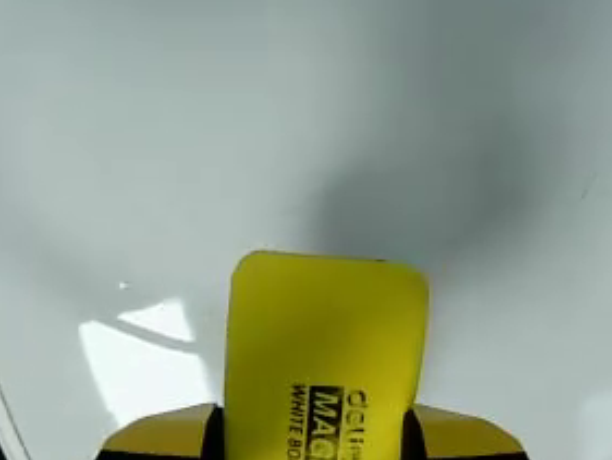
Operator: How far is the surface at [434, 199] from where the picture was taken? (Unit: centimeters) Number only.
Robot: 19.9
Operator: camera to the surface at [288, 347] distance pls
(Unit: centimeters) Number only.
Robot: 9.7
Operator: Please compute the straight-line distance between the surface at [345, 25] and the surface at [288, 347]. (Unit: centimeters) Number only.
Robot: 15.5
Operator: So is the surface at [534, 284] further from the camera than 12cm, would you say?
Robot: Yes.
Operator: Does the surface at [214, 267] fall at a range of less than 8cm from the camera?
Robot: No.
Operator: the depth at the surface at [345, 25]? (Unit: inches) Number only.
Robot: 7.7
